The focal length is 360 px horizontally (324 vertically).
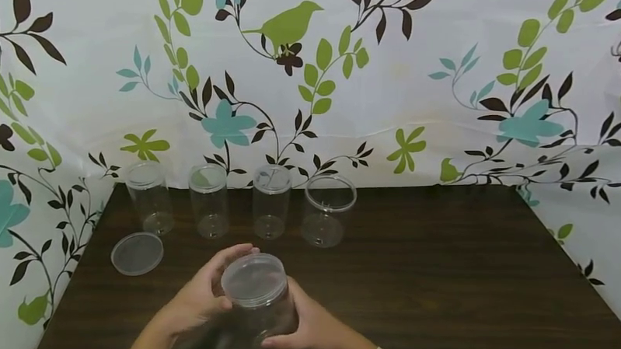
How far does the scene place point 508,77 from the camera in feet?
2.093

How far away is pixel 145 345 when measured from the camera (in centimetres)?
42.1

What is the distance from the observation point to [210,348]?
60.0 cm

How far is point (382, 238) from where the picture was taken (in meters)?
0.837

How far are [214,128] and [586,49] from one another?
2.043 ft

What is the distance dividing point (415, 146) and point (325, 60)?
34.8cm

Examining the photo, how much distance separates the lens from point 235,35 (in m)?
0.505

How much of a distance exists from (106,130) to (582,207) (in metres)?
0.944

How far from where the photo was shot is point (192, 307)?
0.449 metres

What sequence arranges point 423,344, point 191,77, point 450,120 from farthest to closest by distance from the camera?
point 450,120, point 423,344, point 191,77

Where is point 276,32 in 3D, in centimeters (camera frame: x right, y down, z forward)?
(-5.0, -23.3, 50.4)

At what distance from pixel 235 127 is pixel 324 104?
0.568ft

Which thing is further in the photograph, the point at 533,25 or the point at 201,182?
the point at 201,182

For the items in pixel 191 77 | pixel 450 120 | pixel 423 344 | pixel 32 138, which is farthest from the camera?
pixel 450 120

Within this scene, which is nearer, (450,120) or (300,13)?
(300,13)

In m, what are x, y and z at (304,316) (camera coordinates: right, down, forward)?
(-0.010, 0.208, 0.499)

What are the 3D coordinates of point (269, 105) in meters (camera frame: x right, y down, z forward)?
(-0.073, -0.136, 0.621)

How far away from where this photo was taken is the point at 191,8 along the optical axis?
1.521ft

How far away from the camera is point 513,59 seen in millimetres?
612

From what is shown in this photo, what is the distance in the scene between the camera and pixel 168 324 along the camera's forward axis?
0.433m

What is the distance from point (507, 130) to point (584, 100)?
120 mm

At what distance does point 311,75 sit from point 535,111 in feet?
1.382

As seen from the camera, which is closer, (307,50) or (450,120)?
(307,50)
